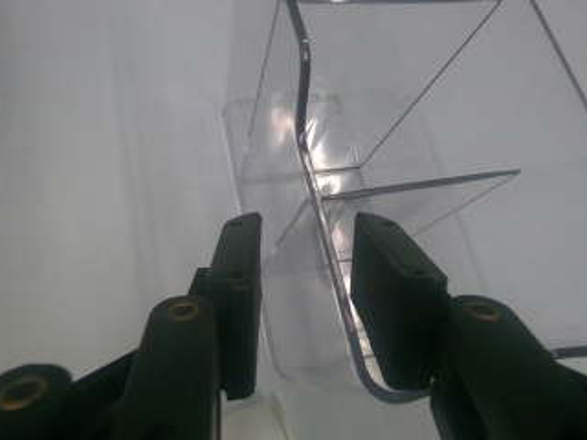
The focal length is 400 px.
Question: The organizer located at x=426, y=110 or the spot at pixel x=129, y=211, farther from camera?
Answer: The organizer located at x=426, y=110

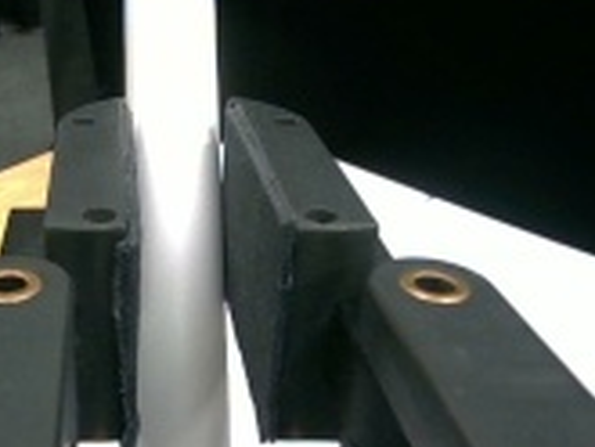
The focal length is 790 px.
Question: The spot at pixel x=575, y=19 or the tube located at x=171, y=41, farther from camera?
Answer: The spot at pixel x=575, y=19

